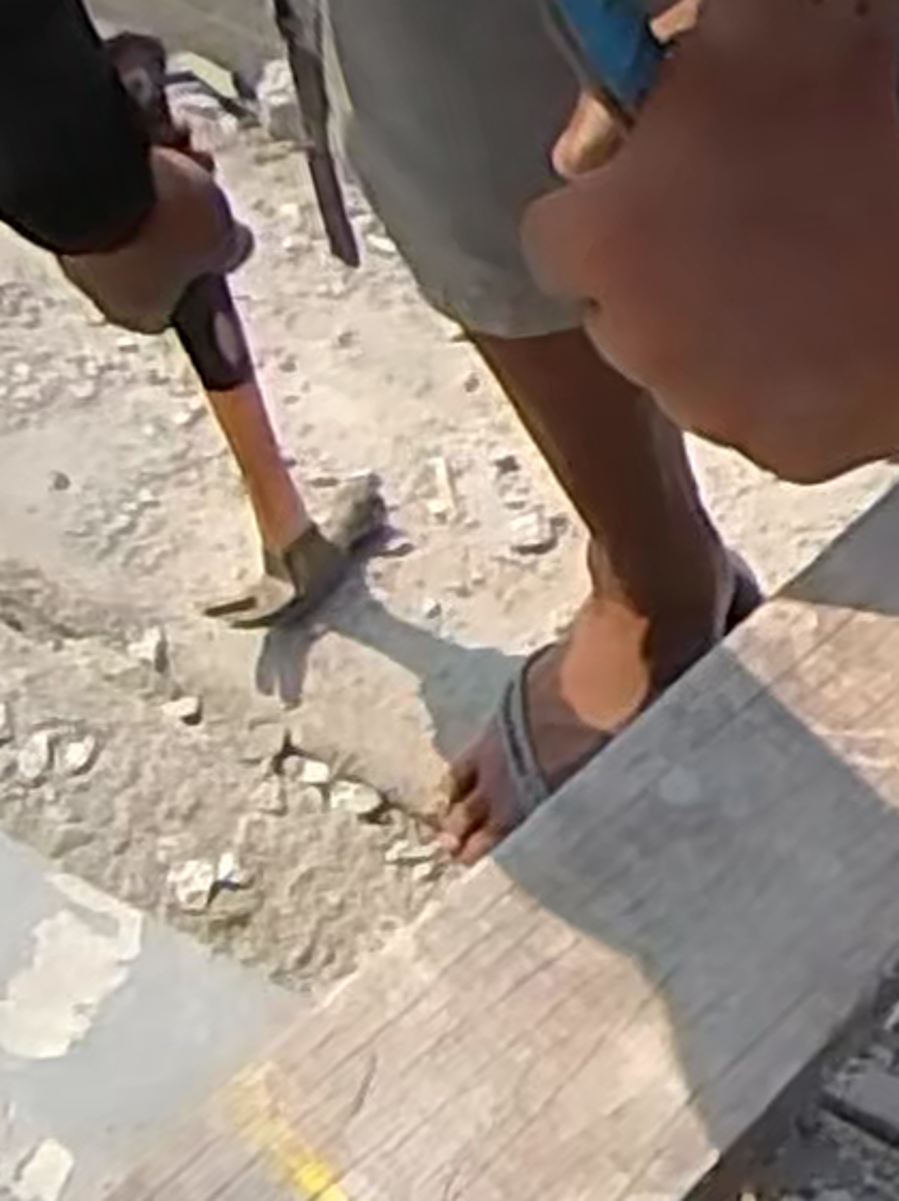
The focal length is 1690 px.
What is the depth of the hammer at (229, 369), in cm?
78.0
